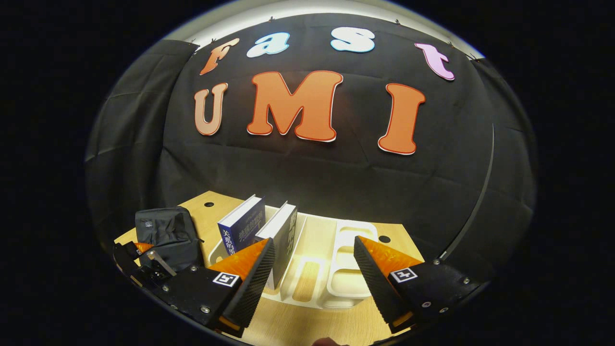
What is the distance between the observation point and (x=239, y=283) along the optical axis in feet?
0.214

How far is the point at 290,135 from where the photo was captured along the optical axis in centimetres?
54.8

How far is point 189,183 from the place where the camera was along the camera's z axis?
847 mm

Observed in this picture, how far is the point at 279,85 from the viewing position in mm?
472

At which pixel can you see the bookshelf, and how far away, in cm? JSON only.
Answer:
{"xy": [336, 288], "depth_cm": 19.2}

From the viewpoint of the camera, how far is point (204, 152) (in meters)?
0.697

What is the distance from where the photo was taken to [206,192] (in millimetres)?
822

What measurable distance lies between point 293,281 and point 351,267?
19.3 centimetres

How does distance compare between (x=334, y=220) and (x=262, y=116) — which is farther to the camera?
(x=262, y=116)

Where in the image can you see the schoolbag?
(166, 235)

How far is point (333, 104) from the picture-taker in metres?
0.460

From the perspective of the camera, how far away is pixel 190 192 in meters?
0.869

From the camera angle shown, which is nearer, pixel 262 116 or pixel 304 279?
pixel 304 279

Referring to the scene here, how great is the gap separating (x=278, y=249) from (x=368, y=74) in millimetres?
621

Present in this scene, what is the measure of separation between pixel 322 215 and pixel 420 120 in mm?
602

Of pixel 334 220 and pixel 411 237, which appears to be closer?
pixel 334 220

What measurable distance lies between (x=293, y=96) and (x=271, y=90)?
9.8 centimetres

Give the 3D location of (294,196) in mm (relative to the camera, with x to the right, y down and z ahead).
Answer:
(-63, 95, 672)

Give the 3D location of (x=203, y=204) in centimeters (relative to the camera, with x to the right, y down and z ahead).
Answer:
(-56.0, 16.4, 67.1)
